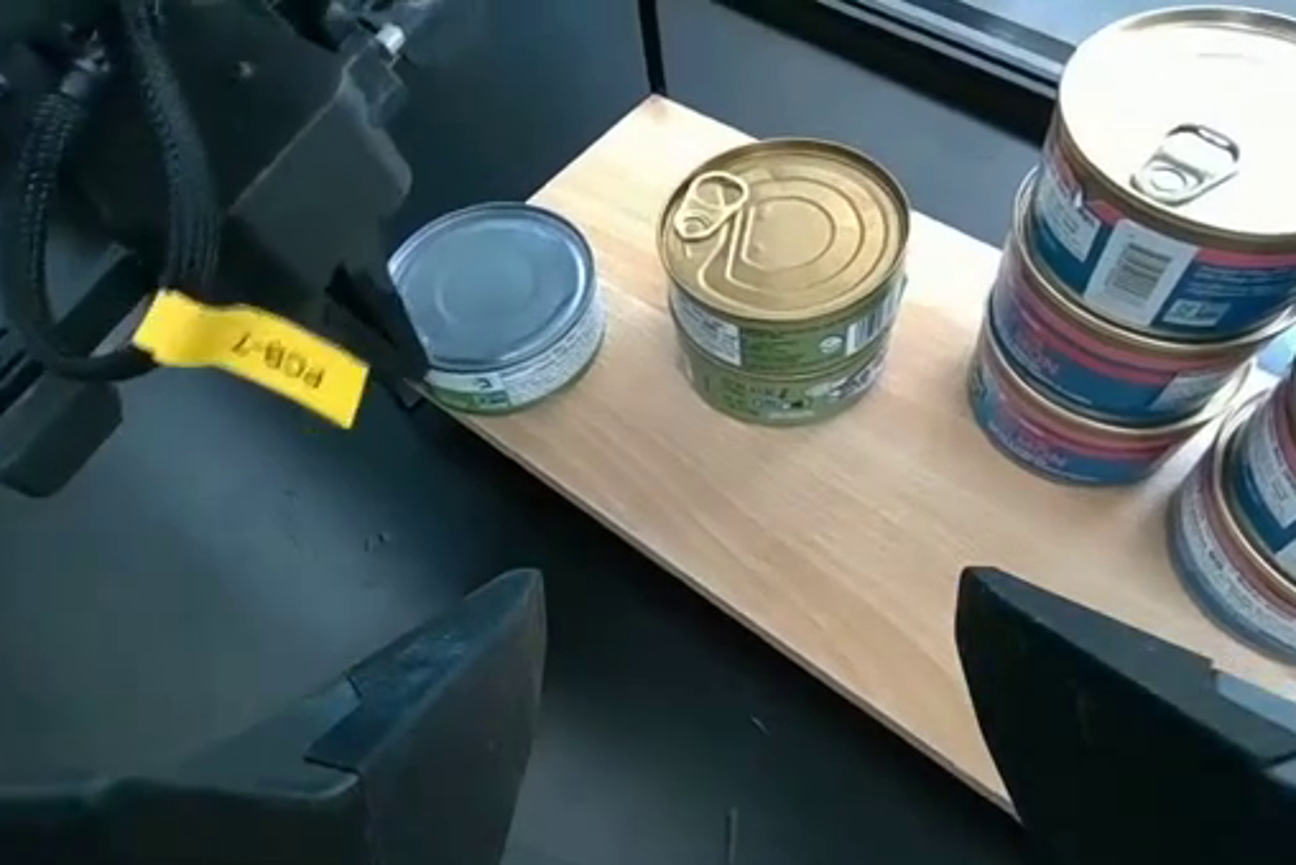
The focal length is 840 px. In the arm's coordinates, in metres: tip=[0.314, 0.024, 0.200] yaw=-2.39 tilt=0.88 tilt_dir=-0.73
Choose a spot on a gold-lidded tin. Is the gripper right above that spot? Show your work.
Gold-lidded tin: pixel (784, 281)
Going straight down, the gripper lands at: (782, 815)
Offset right in the picture ≈ 0.010 m
Offset up in the picture ≈ 0.147 m
Picture right, in the arm's axes = (cos(yaw), sin(yaw)) = (cos(-2.39), sin(-2.39)) = (-0.731, -0.683)
Picture up, in the arm's axes = (-sin(yaw), cos(yaw)) = (0.683, -0.731)
Move = offset right × picture right + offset up × picture up = 0.010 × (-0.731, -0.683) + 0.147 × (0.683, -0.731) = (0.093, -0.114) m
Goal = tip + move = (0.314, 0.024) + (0.093, -0.114) = (0.407, -0.090) m
Length of the move = √(0.093² + (-0.114)²) = 0.147 m
Lined up (within 0.02 m)? 0.147 ≥ 0.02, so no
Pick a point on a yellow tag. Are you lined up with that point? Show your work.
Yellow tag: pixel (251, 363)
Going straight down, the gripper lands at: (782, 815)
Offset right in the picture ≈ -0.128 m
Offset up in the picture ≈ 0.090 m
Picture right, in the arm's axes = (cos(yaw), sin(yaw)) = (cos(-2.39), sin(-2.39)) = (-0.731, -0.683)
Picture up, in the arm's axes = (-sin(yaw), cos(yaw)) = (0.683, -0.731)
Move = offset right × picture right + offset up × picture up = -0.128 × (-0.731, -0.683) + 0.090 × (0.683, -0.731) = (0.155, 0.022) m
Goal = tip + move = (0.314, 0.024) + (0.155, 0.022) = (0.469, 0.046) m
Length of the move = √(0.155² + 0.022²) = 0.157 m
Lined up (within 0.02 m)? 0.157 ≥ 0.02, so no
